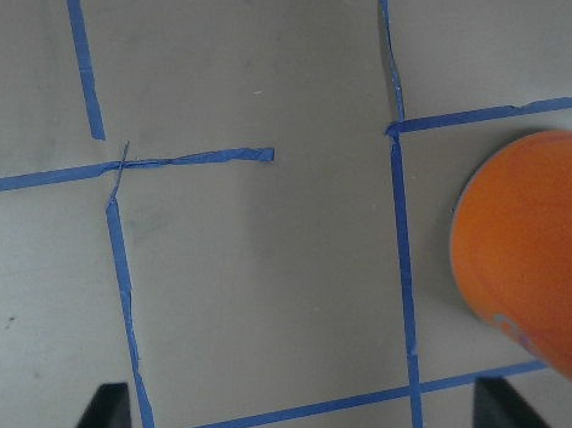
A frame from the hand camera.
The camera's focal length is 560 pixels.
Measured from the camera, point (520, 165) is 44.1 centimetres away.
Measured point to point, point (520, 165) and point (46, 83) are 36.8 centimetres apart.
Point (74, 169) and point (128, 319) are 13.1 centimetres apart.
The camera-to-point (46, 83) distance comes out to 41.8 centimetres.
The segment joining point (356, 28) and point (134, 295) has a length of 28.3 centimetres.
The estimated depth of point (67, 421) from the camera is 47.2 centimetres.
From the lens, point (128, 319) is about 46.5 centimetres away.
